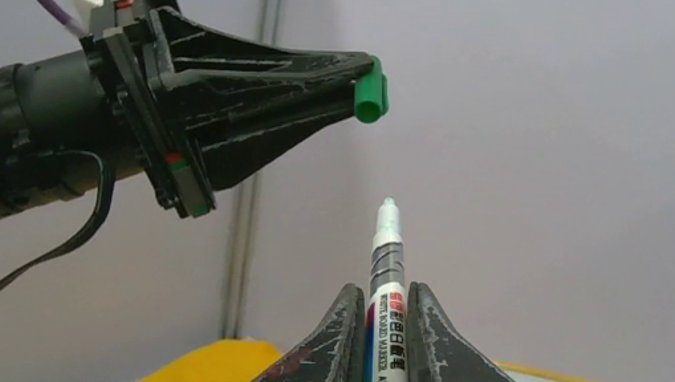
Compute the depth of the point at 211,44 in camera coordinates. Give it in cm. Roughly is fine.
28

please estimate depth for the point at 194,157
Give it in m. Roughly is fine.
0.24

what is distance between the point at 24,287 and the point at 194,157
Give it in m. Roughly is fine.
0.61

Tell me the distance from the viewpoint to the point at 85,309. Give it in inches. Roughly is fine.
32

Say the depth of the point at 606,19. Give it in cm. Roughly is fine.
68

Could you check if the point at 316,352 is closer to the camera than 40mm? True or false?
false

